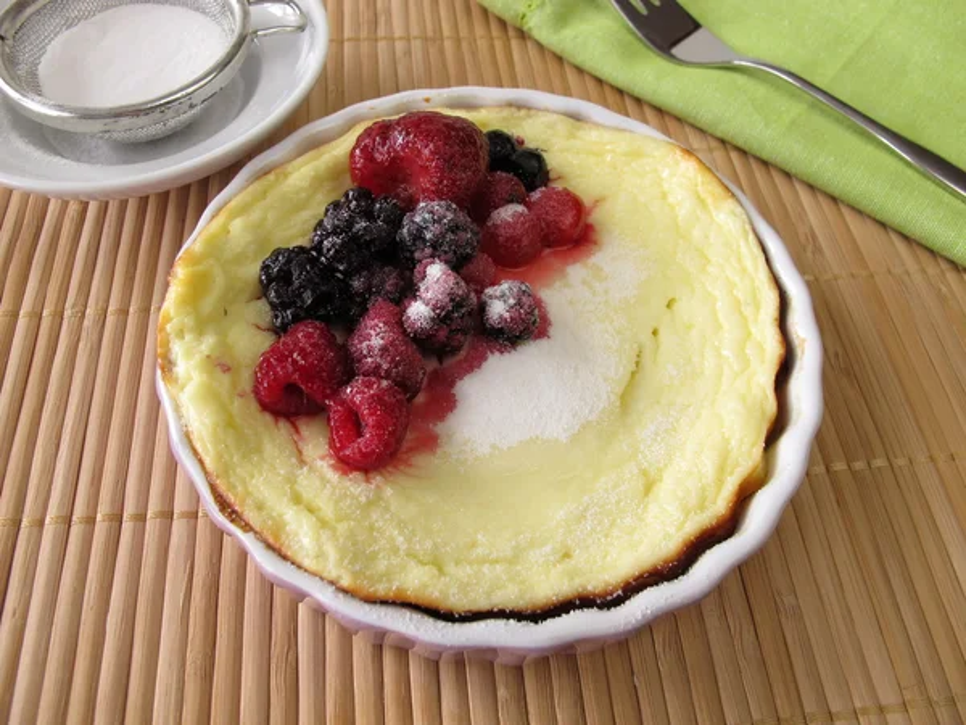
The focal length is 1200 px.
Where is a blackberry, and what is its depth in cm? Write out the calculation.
Location: (440, 308)
Edge pixels: (435, 260), (445, 353)
Span in the image = sqrt((445 - 435)^2 + (353 - 260)^2) = 94 px
Real span ≈ 2.0 cm
Distance from the camera = focal length * real span / span in the image = 1200 * 2.0 / 94 = 25.5 cm
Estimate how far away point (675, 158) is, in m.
0.30
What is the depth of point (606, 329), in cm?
27.6
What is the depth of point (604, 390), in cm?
26.6
